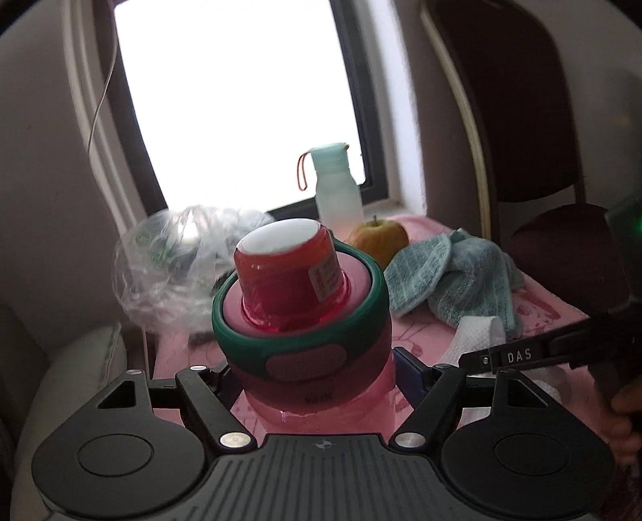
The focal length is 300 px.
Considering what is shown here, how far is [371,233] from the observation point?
350 mm

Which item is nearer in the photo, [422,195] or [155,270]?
[155,270]

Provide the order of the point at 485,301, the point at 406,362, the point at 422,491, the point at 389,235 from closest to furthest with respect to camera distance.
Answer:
the point at 422,491 → the point at 406,362 → the point at 485,301 → the point at 389,235

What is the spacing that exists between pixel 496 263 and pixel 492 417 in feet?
0.937

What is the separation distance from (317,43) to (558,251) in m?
0.546

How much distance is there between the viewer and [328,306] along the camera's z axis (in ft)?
0.290

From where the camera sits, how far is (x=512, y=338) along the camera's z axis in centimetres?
23.6

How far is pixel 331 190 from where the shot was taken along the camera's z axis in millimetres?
390

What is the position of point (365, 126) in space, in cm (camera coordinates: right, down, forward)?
(8.0, -29.3, 51.4)

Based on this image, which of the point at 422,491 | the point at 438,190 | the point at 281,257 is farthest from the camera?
the point at 438,190

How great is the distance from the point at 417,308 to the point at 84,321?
51.9 cm

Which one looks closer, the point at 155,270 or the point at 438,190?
the point at 155,270

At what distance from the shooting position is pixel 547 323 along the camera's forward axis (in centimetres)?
24.5

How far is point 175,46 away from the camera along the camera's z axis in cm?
36.1

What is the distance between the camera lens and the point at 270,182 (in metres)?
0.552

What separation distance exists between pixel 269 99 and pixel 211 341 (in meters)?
0.437

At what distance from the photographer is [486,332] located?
0.227 metres

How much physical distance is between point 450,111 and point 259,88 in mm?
342

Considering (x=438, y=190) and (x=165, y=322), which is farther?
(x=438, y=190)

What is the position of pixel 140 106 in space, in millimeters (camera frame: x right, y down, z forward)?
(-340, -320, 402)

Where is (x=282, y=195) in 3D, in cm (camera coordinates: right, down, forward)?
(-8.1, -16.3, 56.8)

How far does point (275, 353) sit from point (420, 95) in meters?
0.483

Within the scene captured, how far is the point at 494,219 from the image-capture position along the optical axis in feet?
1.299
